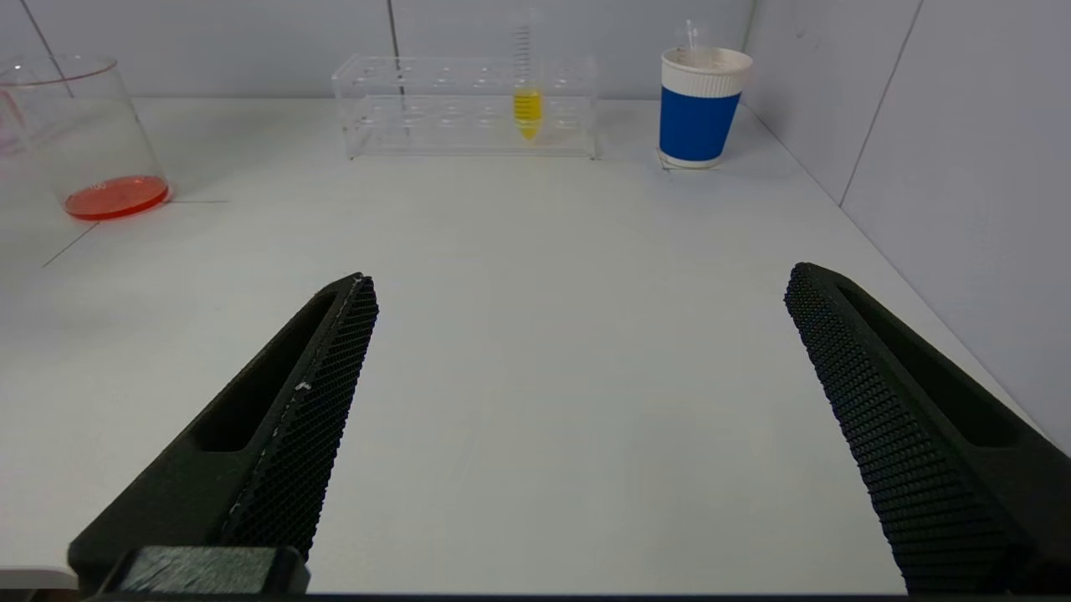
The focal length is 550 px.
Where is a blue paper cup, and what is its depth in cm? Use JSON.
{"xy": [700, 89], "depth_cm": 44.9}
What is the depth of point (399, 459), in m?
0.252
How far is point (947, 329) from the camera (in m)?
0.329
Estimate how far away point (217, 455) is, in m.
0.075
